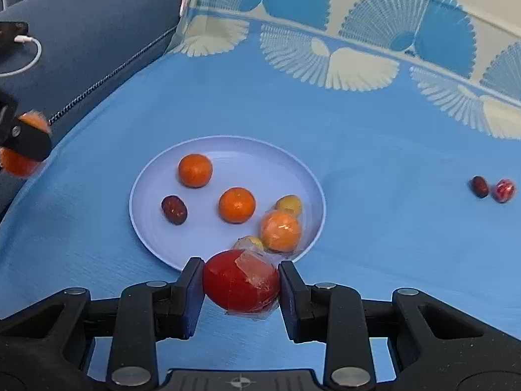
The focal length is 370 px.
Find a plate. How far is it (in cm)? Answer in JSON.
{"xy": [254, 165], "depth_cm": 44.1}
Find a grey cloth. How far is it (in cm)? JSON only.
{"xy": [108, 21], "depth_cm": 50.3}
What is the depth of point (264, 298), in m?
0.127
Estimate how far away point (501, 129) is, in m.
0.540
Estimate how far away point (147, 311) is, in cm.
8.2
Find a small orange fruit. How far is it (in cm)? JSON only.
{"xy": [238, 203], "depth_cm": 37.2}
